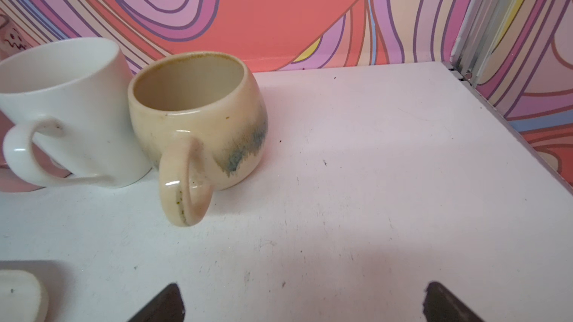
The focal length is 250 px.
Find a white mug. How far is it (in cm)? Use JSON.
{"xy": [58, 88], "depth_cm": 15.4}
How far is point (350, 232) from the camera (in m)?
0.19
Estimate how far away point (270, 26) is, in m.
0.37
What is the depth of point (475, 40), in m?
0.38
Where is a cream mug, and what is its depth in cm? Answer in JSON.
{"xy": [199, 118], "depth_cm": 16.0}
